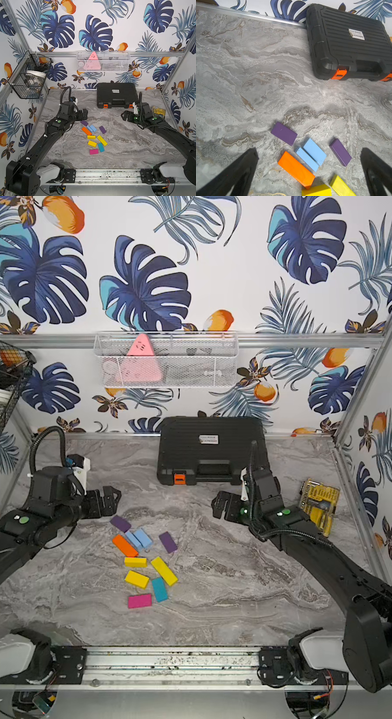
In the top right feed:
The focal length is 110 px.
**Question:** From the tips of the fingers, how far is it to the purple block at (284,133)?
**Answer:** 18.7cm

